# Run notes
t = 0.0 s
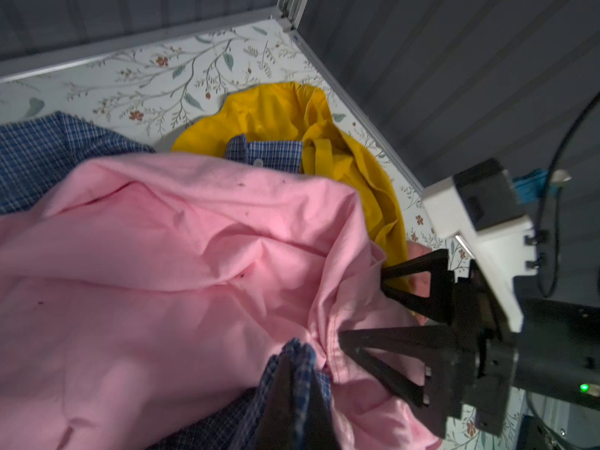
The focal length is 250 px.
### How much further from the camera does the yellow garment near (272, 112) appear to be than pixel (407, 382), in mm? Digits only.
171

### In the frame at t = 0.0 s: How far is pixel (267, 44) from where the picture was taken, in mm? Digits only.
421

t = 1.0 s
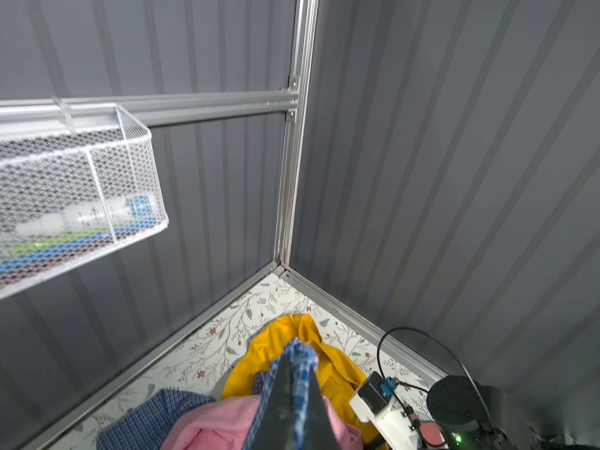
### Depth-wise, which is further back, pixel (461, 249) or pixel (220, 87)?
pixel (461, 249)

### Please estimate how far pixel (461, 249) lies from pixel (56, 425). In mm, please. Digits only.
784

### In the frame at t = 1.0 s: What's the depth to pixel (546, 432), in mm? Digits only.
531

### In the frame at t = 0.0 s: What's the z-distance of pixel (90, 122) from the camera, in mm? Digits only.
271

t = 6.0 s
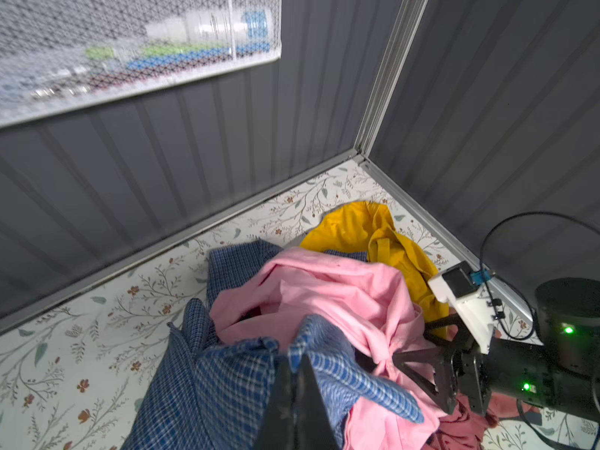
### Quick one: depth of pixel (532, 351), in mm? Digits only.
277

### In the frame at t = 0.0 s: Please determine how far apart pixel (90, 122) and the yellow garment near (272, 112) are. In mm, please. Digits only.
211

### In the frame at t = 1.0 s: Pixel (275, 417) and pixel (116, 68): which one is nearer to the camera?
pixel (275, 417)

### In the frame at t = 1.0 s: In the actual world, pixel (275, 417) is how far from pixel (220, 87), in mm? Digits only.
471

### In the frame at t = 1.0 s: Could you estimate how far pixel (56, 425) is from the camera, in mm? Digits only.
419

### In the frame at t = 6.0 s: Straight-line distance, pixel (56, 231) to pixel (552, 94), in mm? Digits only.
817

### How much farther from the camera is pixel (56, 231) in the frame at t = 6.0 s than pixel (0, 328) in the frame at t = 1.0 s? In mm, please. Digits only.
74

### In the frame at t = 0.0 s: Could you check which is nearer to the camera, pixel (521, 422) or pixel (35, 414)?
pixel (35, 414)

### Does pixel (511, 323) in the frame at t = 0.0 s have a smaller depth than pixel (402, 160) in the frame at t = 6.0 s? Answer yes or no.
Yes.

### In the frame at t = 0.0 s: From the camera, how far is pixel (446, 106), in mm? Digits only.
429

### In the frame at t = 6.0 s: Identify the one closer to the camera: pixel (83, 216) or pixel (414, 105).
pixel (83, 216)

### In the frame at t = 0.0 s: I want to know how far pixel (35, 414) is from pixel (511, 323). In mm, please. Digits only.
272

